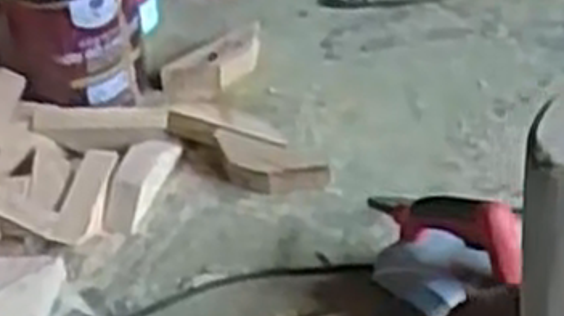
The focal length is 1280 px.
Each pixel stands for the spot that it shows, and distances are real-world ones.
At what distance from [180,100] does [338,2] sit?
0.317 m

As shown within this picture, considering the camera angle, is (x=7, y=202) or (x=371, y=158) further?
(x=371, y=158)

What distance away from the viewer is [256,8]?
5.964 ft

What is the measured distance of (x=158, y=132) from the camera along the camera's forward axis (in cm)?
159.6

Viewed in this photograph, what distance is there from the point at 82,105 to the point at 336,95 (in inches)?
13.19

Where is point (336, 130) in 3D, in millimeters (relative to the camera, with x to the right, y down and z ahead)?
(68, -34, 1595)

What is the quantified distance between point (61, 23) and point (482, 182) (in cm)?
55.0

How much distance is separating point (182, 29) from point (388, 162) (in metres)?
0.386

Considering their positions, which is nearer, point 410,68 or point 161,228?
point 161,228

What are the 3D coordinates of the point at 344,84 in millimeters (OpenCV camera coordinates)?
(84, -99, 1723)

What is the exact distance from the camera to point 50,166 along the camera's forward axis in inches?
61.38

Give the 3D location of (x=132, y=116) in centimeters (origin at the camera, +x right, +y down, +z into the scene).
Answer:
(-18.7, -5.2, 160.3)

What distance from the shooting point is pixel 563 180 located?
288 mm

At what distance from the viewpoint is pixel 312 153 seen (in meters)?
1.572

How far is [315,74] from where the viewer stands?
1.751m

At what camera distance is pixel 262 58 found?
1.760 m

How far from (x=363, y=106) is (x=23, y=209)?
0.485m

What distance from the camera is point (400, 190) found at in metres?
1.593

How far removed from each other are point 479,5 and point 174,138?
49.5cm

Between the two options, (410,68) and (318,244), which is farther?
(410,68)

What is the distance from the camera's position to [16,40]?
1.597 m
